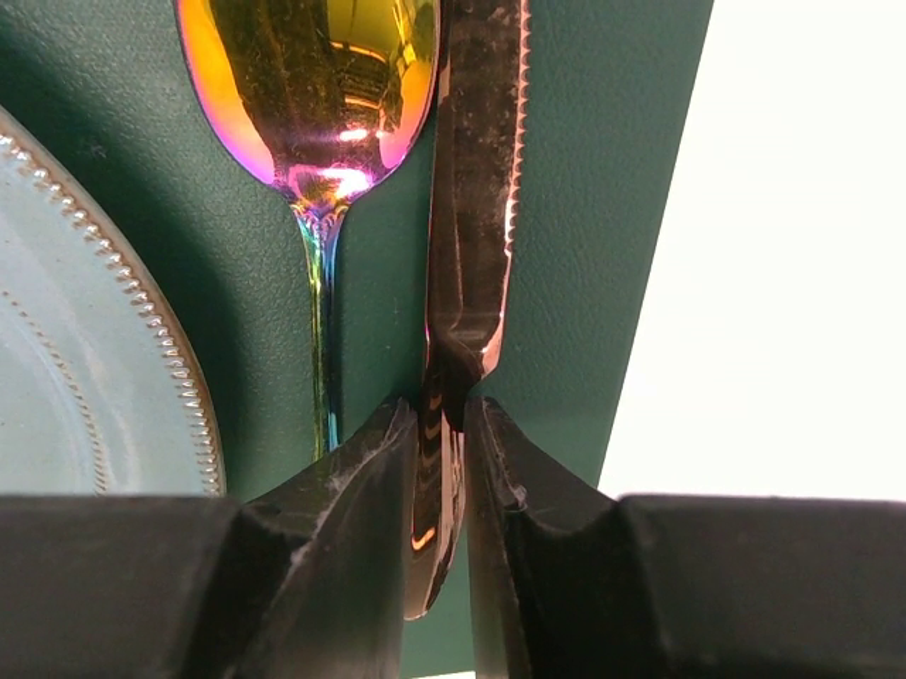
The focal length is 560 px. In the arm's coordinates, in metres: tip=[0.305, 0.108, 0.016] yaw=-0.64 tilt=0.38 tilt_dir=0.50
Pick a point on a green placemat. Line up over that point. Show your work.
Green placemat: at (92, 71)
Spot straight below the gripper: (440, 404)
Offset right in the picture ≈ -0.067 m
Offset up in the picture ≈ 0.081 m
Picture right, in the arm's axes = (cos(yaw), sin(yaw)) = (cos(-0.64), sin(-0.64)) = (0.802, -0.597)
Picture up, in the arm's axes = (-sin(yaw), cos(yaw)) = (0.597, 0.802)
Move = offset right × picture right + offset up × picture up = -0.067 × (0.802, -0.597) + 0.081 × (0.597, 0.802) = (-0.005, 0.105) m
Target = tip + move = (0.305, 0.108) + (-0.005, 0.105) = (0.300, 0.213) m
Length of the move = √((-0.005)² + 0.105²) = 0.105 m
Lined up before moving (within 0.02 m)? 0.105 ≥ 0.02, so no
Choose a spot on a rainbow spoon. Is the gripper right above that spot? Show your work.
Rainbow spoon: at (313, 88)
Spot straight below the gripper: (440, 404)
Offset right in the picture ≈ -0.024 m
Offset up in the picture ≈ 0.079 m
Picture right, in the arm's axes = (cos(yaw), sin(yaw)) = (cos(-0.64), sin(-0.64)) = (0.802, -0.597)
Picture up, in the arm's axes = (-sin(yaw), cos(yaw)) = (0.597, 0.802)
Move = offset right × picture right + offset up × picture up = -0.024 × (0.802, -0.597) + 0.079 × (0.597, 0.802) = (0.028, 0.078) m
Target = tip + move = (0.305, 0.108) + (0.028, 0.078) = (0.333, 0.186) m
Length of the move = √(0.028² + 0.078²) = 0.083 m
Lined up (within 0.02 m)? 0.083 ≥ 0.02, so no
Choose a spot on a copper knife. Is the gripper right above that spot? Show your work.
Copper knife: at (483, 81)
Spot straight below the gripper: (440, 404)
Offset right in the picture ≈ 0.009 m
Offset up in the picture ≈ 0.079 m
Picture right, in the arm's axes = (cos(yaw), sin(yaw)) = (cos(-0.64), sin(-0.64)) = (0.802, -0.597)
Picture up, in the arm's axes = (-sin(yaw), cos(yaw)) = (0.597, 0.802)
Move = offset right × picture right + offset up × picture up = 0.009 × (0.802, -0.597) + 0.079 × (0.597, 0.802) = (0.054, 0.058) m
Target = tip + move = (0.305, 0.108) + (0.054, 0.058) = (0.359, 0.166) m
Length of the move = √(0.054² + 0.058²) = 0.079 m
Lined up (within 0.02 m)? 0.079 ≥ 0.02, so no
